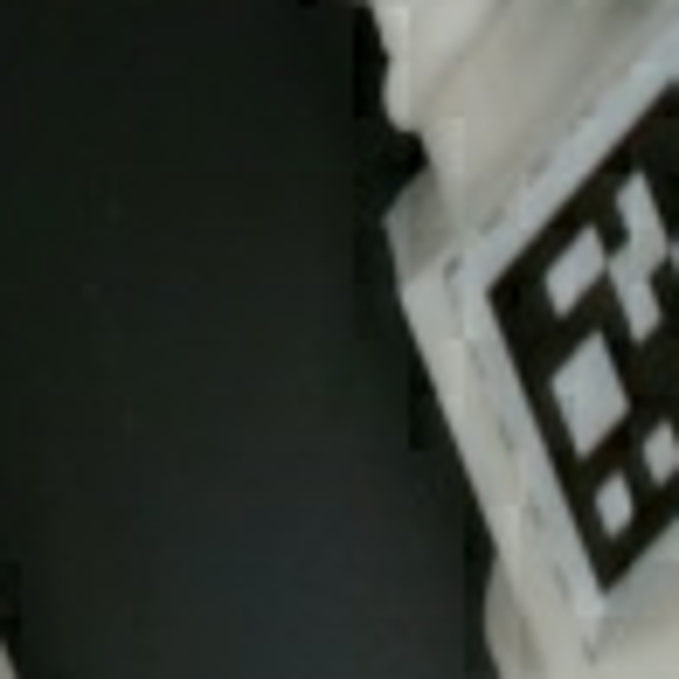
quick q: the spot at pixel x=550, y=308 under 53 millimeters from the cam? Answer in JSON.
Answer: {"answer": false}
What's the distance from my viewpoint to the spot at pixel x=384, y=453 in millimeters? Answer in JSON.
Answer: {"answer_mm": 142}
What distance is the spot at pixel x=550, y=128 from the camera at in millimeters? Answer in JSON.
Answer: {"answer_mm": 104}
